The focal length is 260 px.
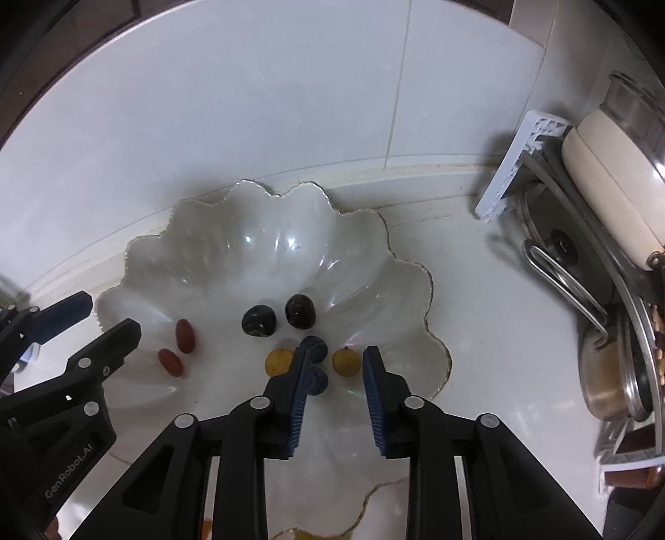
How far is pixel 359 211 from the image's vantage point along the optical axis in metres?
0.20

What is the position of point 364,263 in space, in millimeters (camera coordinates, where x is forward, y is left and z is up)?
(204, -22, 17)

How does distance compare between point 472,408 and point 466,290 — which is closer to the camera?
point 472,408

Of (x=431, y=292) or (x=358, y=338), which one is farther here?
(x=358, y=338)

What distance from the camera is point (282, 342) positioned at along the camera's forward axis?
21.3cm

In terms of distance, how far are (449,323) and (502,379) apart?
0.08m

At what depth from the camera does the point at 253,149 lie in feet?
0.65

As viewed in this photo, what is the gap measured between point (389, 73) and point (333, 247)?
16.5 centimetres

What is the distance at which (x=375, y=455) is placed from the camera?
0.462 feet

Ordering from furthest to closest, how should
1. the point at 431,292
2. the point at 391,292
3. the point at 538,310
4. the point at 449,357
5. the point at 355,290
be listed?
the point at 538,310 > the point at 355,290 > the point at 391,292 > the point at 431,292 > the point at 449,357

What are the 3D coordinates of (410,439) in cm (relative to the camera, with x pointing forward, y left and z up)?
(6.3, -2.2, -4.5)

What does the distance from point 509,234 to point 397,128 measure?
20.9 cm

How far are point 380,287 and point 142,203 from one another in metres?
0.24

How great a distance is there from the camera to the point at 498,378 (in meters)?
0.20

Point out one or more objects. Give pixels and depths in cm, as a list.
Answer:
- white scalloped bowl [269, 233]: 22.8 cm
- white plastic bracket [511, 165]: 19.5 cm

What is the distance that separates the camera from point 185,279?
221mm

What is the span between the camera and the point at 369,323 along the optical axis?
0.20 m

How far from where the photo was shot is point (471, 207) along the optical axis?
304 millimetres
